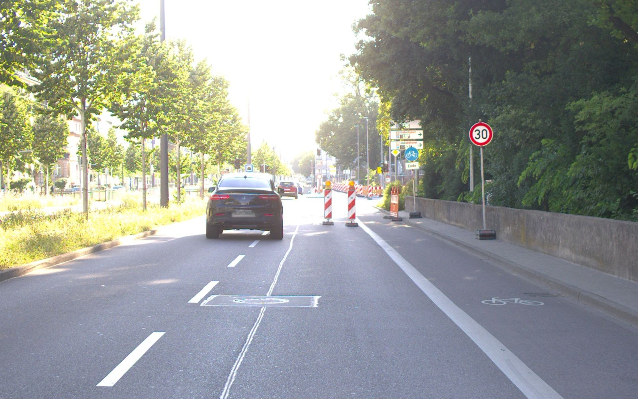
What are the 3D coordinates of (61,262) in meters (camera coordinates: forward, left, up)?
(19.63, 4.41, -1.15)

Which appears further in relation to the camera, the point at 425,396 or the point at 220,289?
the point at 220,289

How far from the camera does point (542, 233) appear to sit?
2354cm

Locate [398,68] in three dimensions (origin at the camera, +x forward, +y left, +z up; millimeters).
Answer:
(43343, -3125, 4809)

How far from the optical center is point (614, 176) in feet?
69.2

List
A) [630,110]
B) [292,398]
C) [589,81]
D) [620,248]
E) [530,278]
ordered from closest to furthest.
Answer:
[292,398] < [620,248] < [530,278] < [630,110] < [589,81]

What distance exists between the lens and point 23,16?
63.2 feet

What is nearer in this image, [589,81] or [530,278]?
[530,278]

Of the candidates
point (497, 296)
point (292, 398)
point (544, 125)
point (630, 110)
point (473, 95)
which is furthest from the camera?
point (473, 95)

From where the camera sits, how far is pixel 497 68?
112 ft

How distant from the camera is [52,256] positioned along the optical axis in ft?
64.8

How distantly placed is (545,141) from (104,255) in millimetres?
12622

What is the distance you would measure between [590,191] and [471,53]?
13.1m

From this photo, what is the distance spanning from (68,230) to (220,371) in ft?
57.0

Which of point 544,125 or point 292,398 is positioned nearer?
point 292,398

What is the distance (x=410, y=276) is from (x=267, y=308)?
5.33 m

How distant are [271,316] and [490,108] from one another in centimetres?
1946

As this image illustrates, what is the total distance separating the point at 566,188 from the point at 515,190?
7799 millimetres

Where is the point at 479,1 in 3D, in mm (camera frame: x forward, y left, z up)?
(31890, -4564, 5387)

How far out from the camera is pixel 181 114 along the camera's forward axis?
40.0 meters

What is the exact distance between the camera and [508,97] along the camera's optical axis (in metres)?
31.4

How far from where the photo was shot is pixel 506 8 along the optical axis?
105 feet

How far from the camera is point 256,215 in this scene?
28507 millimetres
